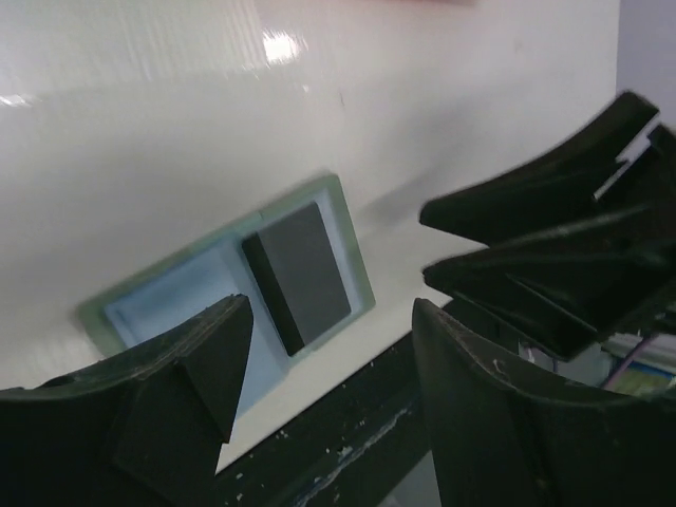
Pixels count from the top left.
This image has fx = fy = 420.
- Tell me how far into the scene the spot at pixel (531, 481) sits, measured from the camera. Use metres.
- 0.060 metres
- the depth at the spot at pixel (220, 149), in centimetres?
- 21.6 centimetres
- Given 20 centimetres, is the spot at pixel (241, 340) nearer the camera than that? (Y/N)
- Y
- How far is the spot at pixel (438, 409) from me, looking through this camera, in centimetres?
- 10.8 centimetres
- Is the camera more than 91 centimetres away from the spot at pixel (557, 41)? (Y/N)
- N
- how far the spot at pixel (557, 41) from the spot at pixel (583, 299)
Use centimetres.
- 37.7 centimetres
